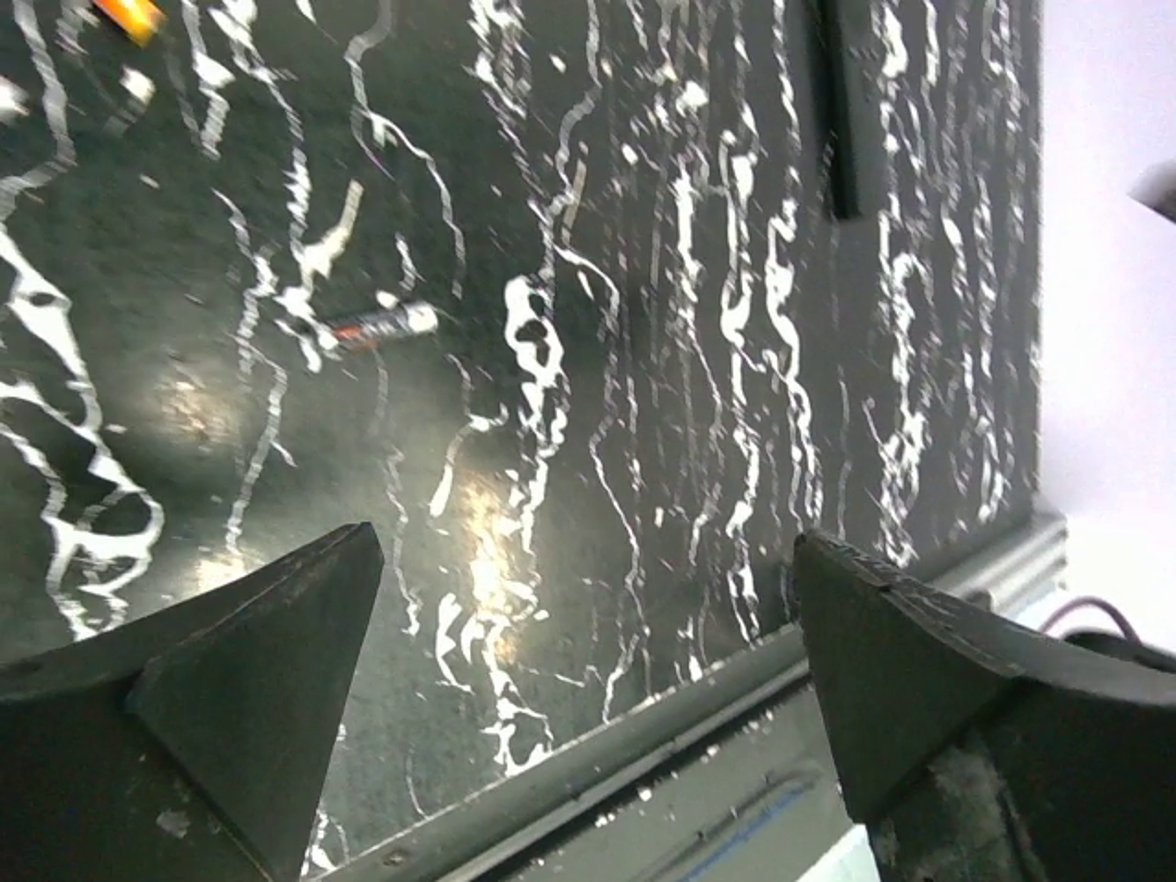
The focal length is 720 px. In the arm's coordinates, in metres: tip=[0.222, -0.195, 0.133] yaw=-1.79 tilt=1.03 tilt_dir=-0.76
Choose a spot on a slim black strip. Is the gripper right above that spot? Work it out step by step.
Slim black strip: pixel (836, 111)
Where the gripper would land: (345, 490)
Offset right in the picture ≈ 0.289 m
Offset up in the picture ≈ 0.209 m
Picture right, in the arm's axes = (cos(yaw), sin(yaw)) = (cos(-1.79), sin(-1.79)) = (-0.217, -0.976)
Picture up, in the arm's axes = (-sin(yaw), cos(yaw)) = (0.976, -0.217)
Move = offset right × picture right + offset up × picture up = 0.289 × (-0.217, -0.976) + 0.209 × (0.976, -0.217) = (0.141, -0.327) m
Target = tip + move = (0.222, -0.195) + (0.141, -0.327) = (0.363, -0.522) m
Length of the move = √(0.141² + (-0.327)²) = 0.356 m
Lined up (within 0.02 m)? 0.356 ≥ 0.02, so no
